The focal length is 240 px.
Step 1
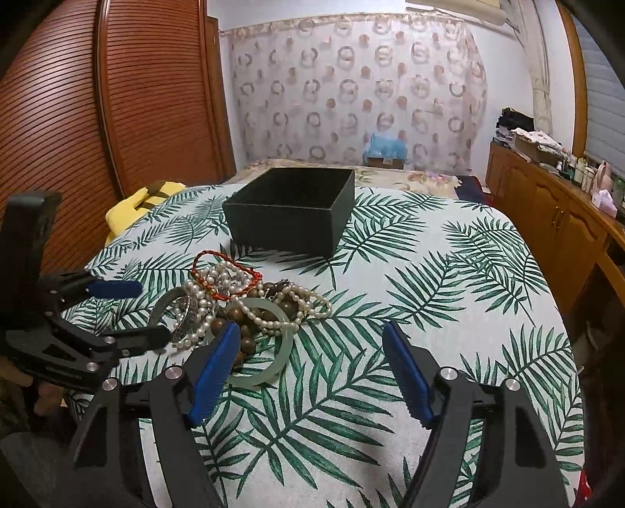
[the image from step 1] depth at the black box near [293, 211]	23 cm
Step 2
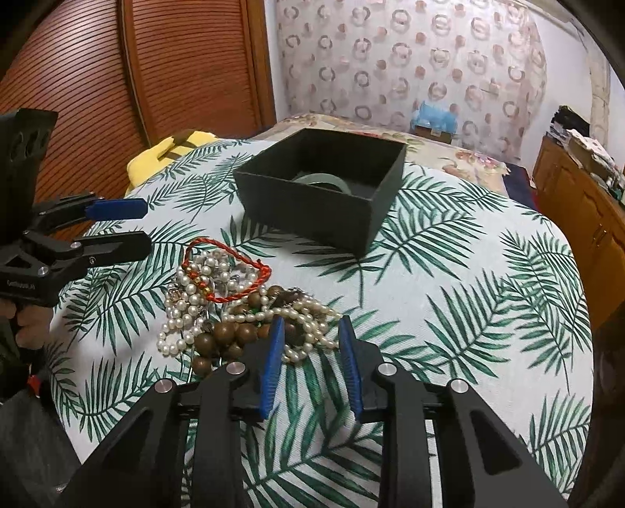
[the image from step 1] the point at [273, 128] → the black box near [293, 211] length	222 cm
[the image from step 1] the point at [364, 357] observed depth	16 cm
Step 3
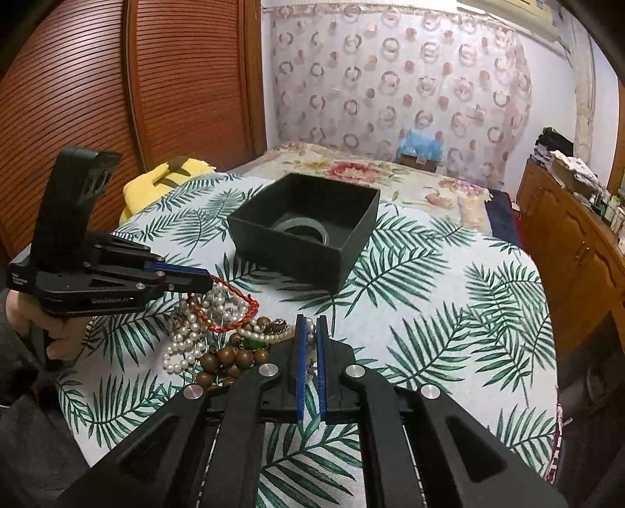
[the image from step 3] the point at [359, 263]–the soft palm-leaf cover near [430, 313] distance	9 cm
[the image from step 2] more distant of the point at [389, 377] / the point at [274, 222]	the point at [274, 222]
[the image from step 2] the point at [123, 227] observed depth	26 cm
